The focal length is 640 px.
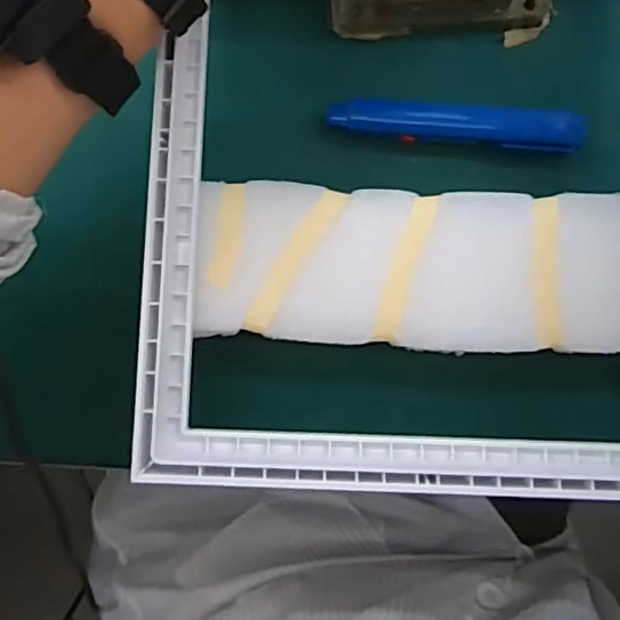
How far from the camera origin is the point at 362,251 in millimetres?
334

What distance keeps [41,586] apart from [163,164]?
0.461m

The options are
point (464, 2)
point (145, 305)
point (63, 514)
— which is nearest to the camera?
point (145, 305)

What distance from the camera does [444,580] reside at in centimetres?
47.2

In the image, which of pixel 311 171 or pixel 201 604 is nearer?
pixel 311 171

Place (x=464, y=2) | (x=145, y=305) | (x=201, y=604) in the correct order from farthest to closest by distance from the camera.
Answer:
(x=201, y=604)
(x=464, y=2)
(x=145, y=305)

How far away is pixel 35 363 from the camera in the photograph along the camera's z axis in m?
0.388

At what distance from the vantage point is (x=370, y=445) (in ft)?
1.075

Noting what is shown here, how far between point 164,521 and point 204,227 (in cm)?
29.6

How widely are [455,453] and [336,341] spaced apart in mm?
80

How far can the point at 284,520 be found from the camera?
521mm

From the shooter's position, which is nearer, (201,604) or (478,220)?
(478,220)

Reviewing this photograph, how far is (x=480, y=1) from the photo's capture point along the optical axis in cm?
33.7

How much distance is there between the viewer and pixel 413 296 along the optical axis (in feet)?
1.099

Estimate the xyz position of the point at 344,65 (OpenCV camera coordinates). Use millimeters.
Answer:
(21, -148, 371)

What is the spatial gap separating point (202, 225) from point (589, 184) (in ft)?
0.690

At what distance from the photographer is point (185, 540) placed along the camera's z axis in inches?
20.86

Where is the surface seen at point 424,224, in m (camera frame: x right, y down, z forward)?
(0.060, -0.045, 0.330)

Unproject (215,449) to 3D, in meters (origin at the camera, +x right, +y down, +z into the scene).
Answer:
(-0.047, 0.068, 0.328)

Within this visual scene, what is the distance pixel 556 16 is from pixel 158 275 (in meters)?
0.283

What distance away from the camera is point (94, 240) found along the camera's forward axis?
0.385 meters

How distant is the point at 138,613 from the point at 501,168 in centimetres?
41.9
